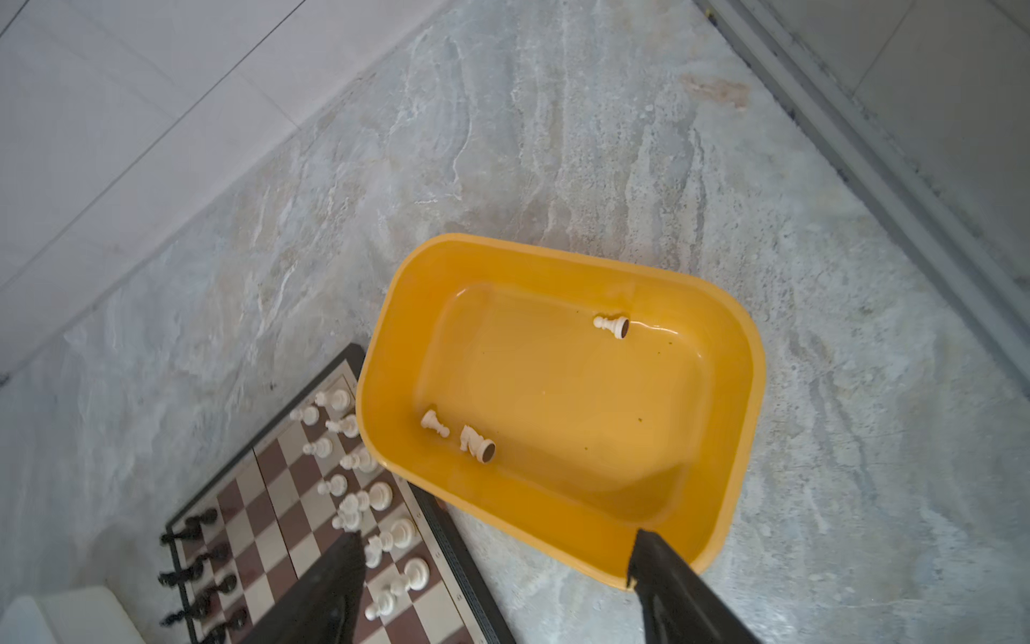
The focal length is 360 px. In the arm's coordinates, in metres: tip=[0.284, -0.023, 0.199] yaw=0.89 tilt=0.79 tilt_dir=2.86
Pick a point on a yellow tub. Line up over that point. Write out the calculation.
Yellow tub: pixel (557, 259)
Where the gripper would land: (586, 483)
Gap right in the image ~ -0.001 m
Gap up in the image ~ 0.137 m
Image right, in the arm's axes = (cos(yaw), sin(yaw)) = (cos(0.89), sin(0.89)) = (0.629, 0.777)
Image up, in the arm's axes = (-sin(yaw), cos(yaw)) = (-0.777, 0.629)
Move = gap right * image right + gap up * image up = -0.001 * (0.629, 0.777) + 0.137 * (-0.777, 0.629) = (-0.107, 0.085) m
Goal = tip + move = (0.284, -0.023) + (-0.107, 0.085) = (0.177, 0.062) m
Distance to move = sqrt((-0.107)**2 + 0.085**2) = 0.137 m
Lined up to begin with (within 0.02 m)? 0.137 >= 0.02, so no
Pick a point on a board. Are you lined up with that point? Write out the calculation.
Board: pixel (279, 502)
Where the gripper would land: (586, 483)
Gap right in the image ~ -0.284 m
Gap up in the image ~ -0.021 m
Image right, in the arm's axes = (cos(yaw), sin(yaw)) = (cos(0.89), sin(0.89)) = (0.629, 0.777)
Image up, in the arm's axes = (-sin(yaw), cos(yaw)) = (-0.777, 0.629)
Move = gap right * image right + gap up * image up = -0.284 * (0.629, 0.777) + (-0.021) * (-0.777, 0.629) = (-0.162, -0.234) m
Goal = tip + move = (0.284, -0.023) + (-0.162, -0.234) = (0.122, -0.257) m
Distance to move = sqrt((-0.162)**2 + (-0.234)**2) = 0.285 m
Lined up (within 0.02 m)? 0.285 >= 0.02, so no
